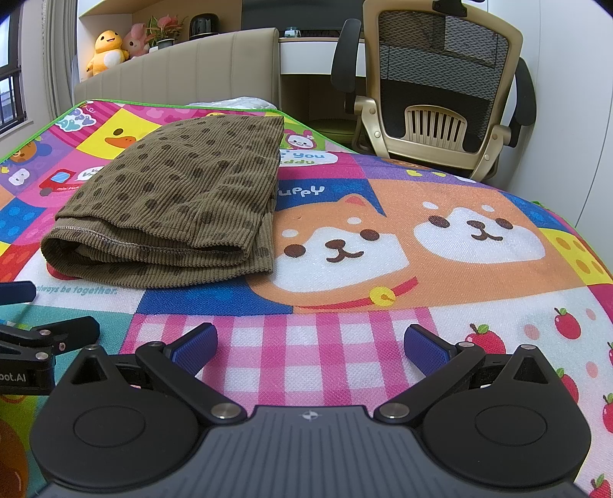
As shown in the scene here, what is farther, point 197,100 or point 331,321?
point 197,100

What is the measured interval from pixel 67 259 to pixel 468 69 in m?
0.935

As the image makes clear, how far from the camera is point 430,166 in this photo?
761mm

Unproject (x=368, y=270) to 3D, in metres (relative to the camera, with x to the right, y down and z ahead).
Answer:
(0.040, 0.007, 0.193)

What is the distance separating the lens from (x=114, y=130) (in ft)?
1.618

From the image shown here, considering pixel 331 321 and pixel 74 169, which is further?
pixel 74 169

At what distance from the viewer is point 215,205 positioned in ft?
0.631

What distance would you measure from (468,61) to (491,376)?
2.789 feet

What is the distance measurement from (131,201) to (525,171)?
945 mm

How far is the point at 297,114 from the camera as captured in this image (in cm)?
126.3

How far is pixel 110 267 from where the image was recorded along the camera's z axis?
0.183 meters

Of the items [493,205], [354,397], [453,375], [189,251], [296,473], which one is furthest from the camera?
[493,205]

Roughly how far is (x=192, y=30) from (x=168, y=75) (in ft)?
1.787

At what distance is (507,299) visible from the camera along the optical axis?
16.8 centimetres

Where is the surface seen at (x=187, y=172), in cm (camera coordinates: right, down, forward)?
(-10.4, -7.4, 21.8)

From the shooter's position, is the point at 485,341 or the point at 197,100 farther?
the point at 197,100

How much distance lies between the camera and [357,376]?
130 millimetres

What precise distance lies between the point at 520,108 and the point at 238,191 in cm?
84.8

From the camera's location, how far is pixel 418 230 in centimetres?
23.3

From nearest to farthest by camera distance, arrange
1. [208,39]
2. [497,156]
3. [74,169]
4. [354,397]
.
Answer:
[354,397], [74,169], [497,156], [208,39]

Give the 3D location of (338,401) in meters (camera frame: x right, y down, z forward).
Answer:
(0.013, 0.065, 0.120)

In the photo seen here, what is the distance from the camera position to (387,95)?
71.8 centimetres

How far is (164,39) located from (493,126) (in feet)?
5.238
